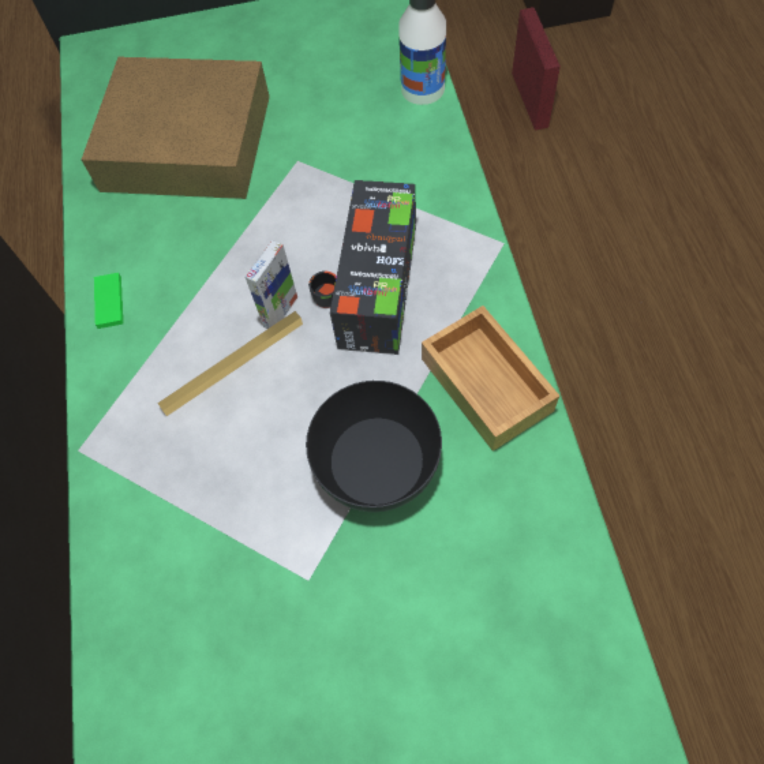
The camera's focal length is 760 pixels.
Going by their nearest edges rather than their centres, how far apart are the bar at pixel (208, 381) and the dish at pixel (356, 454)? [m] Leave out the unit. 0.11
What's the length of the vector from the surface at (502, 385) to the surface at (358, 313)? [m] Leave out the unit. 0.16
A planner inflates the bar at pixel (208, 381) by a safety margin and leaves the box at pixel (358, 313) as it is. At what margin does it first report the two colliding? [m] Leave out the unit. 0.04
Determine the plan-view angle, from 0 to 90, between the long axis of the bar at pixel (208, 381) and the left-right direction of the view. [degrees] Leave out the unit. 38
